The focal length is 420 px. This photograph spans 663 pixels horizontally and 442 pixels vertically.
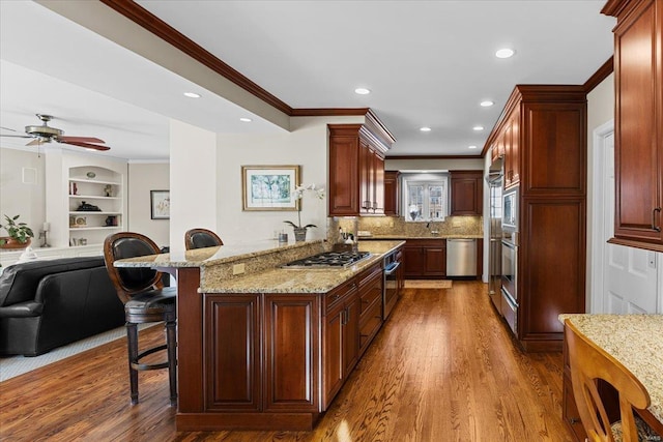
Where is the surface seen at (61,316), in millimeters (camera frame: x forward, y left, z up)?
(4051, 2583, -912)

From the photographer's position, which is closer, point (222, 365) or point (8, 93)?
point (222, 365)

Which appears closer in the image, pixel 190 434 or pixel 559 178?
pixel 190 434

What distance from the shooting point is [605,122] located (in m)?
3.45

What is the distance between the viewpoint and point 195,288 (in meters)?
2.54

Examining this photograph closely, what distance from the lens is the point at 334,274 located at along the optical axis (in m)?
3.02

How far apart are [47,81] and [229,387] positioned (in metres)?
3.43

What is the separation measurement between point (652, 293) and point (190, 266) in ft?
9.68

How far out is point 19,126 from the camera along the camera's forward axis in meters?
6.04

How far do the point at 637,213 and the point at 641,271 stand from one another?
133 cm

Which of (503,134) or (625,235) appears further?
(503,134)

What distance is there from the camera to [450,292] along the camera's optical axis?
23.7 feet

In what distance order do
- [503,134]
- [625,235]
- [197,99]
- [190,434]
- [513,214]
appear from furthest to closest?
[503,134]
[513,214]
[197,99]
[190,434]
[625,235]

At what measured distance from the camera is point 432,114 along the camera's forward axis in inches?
196

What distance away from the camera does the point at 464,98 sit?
4332 millimetres

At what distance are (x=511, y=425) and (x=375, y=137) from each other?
3.81 meters

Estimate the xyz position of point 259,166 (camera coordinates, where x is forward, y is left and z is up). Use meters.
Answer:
(4.77, 0.81, 0.62)

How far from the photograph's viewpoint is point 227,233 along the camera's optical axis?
15.9ft

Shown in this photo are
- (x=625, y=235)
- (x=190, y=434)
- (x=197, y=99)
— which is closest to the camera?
(x=625, y=235)

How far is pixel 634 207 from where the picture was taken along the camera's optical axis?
1.97 metres

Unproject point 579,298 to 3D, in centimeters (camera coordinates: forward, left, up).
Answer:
(396, -232, -73)

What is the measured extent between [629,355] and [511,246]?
2.90 m

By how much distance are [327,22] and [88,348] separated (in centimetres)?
373
